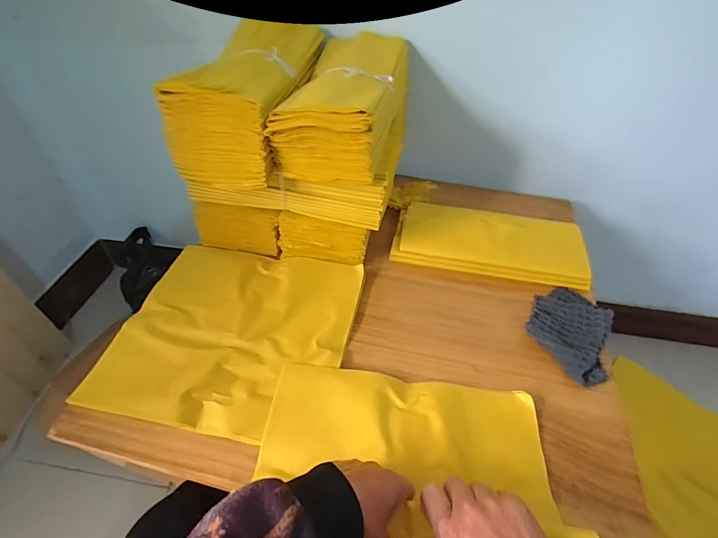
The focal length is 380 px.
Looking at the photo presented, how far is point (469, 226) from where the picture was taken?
0.647 m

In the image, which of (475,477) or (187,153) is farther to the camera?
(187,153)

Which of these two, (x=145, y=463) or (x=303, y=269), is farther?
(x=303, y=269)

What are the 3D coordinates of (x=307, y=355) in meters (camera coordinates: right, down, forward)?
(-0.069, 0.116, 0.506)

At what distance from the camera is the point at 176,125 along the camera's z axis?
50.2cm

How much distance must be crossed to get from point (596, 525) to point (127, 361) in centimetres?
57.0

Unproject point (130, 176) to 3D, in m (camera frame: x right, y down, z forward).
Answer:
(-0.737, -0.300, 1.229)

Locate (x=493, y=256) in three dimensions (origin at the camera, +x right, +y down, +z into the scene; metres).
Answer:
(0.220, -0.021, 0.621)

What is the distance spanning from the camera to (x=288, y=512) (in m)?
0.260

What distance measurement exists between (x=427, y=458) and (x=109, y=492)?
75.8 cm

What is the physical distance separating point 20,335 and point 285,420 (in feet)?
2.698

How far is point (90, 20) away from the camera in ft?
3.466

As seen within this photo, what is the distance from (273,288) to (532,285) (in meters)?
0.414

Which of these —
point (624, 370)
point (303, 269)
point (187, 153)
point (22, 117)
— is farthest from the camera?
point (22, 117)

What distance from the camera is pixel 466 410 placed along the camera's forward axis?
46.0 centimetres

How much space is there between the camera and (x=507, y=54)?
1021 mm

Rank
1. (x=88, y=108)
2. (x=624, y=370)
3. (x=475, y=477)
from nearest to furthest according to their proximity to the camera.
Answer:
(x=475, y=477) < (x=624, y=370) < (x=88, y=108)

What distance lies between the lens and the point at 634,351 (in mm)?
1019

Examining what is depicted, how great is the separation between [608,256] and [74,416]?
1.178m

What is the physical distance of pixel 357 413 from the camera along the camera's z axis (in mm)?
443

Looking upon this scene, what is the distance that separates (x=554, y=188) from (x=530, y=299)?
0.629 meters

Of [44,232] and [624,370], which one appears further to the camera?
[44,232]

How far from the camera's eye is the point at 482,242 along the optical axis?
24.77 inches
